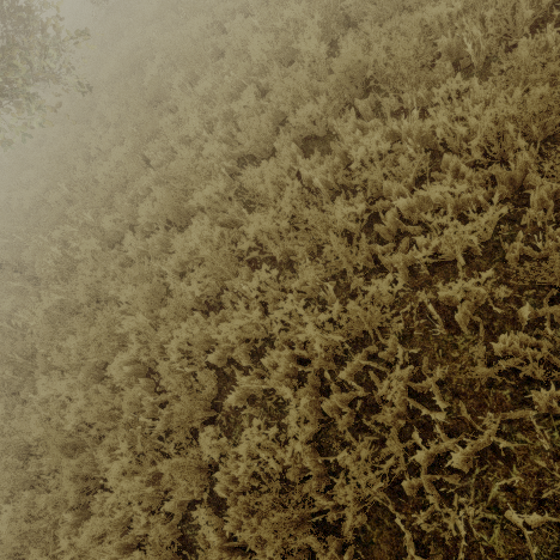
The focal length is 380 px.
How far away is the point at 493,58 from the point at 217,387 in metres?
5.09

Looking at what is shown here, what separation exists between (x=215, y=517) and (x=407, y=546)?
201 cm

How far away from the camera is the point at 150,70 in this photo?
8816mm

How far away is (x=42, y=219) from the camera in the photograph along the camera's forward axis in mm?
9443

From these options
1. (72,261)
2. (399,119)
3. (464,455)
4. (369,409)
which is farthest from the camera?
(72,261)

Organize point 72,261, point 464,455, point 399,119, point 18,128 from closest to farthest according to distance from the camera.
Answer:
point 464,455 → point 399,119 → point 72,261 → point 18,128

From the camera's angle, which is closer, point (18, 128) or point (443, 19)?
point (443, 19)

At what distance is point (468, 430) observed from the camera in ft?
10.9

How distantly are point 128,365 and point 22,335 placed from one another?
401cm

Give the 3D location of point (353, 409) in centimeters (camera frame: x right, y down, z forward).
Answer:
(70, 128, 384)

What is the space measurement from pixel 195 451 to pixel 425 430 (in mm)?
2316

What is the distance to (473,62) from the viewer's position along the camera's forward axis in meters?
4.78

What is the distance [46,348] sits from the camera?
651cm

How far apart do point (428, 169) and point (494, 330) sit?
185cm

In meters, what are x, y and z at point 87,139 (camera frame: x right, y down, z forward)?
(-4.83, -3.52, 9.20)

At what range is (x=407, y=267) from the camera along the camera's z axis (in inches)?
164

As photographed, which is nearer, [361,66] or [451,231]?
[451,231]

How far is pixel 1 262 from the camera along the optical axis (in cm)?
914

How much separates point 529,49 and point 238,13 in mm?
6629

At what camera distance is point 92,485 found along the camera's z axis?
4.98 m

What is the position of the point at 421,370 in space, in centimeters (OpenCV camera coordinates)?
(123, 80, 350)

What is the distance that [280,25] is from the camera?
649 cm

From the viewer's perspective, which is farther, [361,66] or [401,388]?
[361,66]
